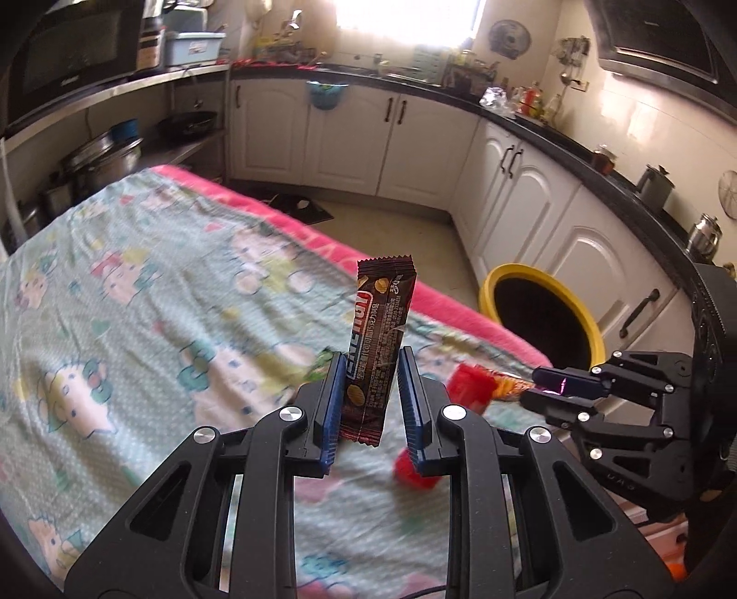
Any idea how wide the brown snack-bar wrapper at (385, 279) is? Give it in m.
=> Around 0.019m across.
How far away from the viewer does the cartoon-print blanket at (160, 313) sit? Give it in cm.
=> It's about 21.9cm away.
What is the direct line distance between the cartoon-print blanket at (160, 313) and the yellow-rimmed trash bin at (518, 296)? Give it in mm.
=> Looks like 582mm.
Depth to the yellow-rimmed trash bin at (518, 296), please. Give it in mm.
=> The yellow-rimmed trash bin at (518, 296) sits about 515mm away.
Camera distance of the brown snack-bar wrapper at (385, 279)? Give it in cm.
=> Approximately 10.4cm.
